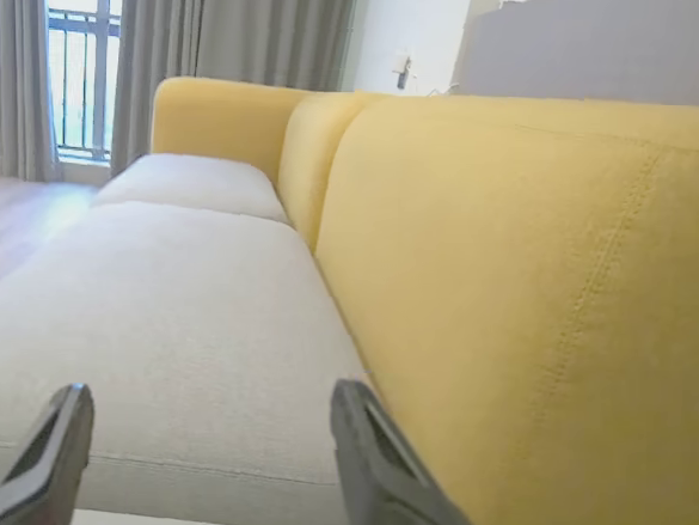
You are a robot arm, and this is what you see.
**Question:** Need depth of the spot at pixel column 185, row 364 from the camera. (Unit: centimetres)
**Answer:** Approximately 61 centimeters

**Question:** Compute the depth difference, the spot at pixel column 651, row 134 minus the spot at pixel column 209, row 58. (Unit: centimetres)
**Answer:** Approximately -287 centimeters

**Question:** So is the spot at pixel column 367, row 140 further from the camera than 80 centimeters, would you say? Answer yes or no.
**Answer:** Yes

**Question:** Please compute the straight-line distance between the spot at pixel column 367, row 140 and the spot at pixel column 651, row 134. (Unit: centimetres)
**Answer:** Approximately 76 centimeters

